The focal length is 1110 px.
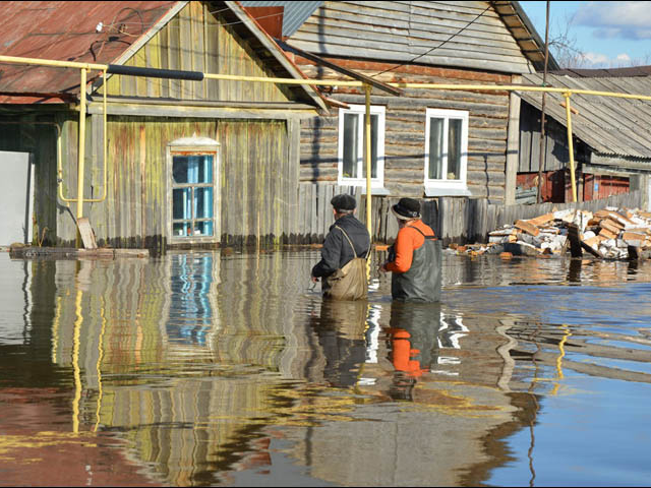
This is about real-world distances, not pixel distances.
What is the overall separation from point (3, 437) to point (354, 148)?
19059mm

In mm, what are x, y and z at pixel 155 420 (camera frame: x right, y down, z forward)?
(-1024, 1060, 6698)

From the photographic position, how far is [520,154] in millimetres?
28528

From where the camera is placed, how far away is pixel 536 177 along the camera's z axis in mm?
29410

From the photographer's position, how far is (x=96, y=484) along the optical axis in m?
5.33

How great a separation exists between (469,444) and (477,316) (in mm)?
5821

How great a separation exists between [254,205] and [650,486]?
16.4m

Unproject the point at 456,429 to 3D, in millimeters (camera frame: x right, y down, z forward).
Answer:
(772, 1096, 6556)

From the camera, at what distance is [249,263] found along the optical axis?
59.9ft

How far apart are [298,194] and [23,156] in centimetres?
558

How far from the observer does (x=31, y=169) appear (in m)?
19.1

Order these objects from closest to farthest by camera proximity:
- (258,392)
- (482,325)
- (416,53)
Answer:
(258,392), (482,325), (416,53)

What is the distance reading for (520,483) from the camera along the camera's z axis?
553 centimetres

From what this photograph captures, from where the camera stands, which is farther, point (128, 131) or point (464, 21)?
point (464, 21)

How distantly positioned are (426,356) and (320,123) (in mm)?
15276

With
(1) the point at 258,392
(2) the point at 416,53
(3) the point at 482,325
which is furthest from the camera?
(2) the point at 416,53

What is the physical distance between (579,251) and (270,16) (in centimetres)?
799

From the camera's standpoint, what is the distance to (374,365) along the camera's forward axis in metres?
8.79

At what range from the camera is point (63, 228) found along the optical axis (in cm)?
1859

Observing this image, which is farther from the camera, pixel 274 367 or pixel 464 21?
pixel 464 21

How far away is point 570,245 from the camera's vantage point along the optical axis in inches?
845

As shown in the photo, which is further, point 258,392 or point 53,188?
point 53,188

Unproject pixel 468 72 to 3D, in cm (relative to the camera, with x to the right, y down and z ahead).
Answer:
(334, -400, 2594)
